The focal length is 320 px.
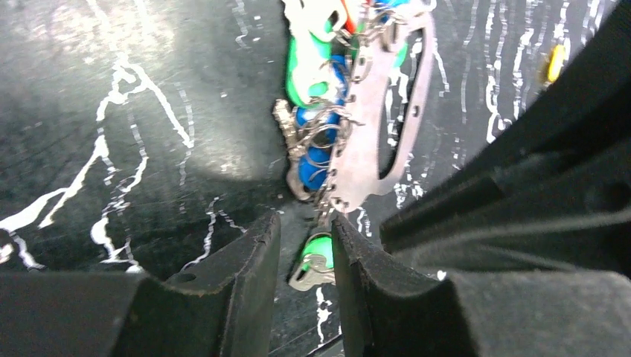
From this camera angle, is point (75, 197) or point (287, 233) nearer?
point (75, 197)

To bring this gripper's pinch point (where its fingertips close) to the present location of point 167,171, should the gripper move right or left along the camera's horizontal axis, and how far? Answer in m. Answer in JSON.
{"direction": "left", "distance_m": 0.056}

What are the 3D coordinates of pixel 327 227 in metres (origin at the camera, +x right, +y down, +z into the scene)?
(0.010, 0.028, 0.192)

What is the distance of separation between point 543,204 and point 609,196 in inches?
0.58

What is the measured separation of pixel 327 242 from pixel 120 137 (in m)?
0.118

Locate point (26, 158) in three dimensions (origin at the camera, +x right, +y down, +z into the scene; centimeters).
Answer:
(-9.4, -0.8, 10.5)

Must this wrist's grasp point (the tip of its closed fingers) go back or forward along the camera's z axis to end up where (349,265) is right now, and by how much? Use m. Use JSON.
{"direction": "back", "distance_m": 0.062}

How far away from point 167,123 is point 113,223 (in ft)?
0.146

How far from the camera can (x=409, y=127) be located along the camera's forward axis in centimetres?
21.9

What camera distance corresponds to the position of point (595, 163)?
8.5cm

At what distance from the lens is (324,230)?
0.631 feet

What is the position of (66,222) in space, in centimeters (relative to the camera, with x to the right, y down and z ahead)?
(-8.8, 1.5, 11.5)

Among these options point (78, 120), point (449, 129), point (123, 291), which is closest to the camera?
point (123, 291)

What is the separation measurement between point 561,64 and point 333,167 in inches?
14.10

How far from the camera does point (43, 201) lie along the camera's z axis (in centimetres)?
11.0

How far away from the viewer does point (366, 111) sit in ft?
0.596

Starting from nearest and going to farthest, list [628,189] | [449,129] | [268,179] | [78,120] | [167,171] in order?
[628,189] → [78,120] → [167,171] → [268,179] → [449,129]

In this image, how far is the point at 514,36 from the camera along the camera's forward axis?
28.8 cm

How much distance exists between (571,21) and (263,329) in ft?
1.534

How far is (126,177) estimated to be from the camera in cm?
12.4

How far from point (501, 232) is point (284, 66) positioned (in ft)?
0.380

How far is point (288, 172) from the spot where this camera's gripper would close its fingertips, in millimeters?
31

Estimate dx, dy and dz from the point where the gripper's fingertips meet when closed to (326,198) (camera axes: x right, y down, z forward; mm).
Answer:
(11, -9, 24)

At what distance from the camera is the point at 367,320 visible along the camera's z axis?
6.4cm

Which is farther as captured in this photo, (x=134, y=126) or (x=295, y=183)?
(x=295, y=183)

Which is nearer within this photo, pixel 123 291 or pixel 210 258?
pixel 123 291

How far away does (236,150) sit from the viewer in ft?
0.488
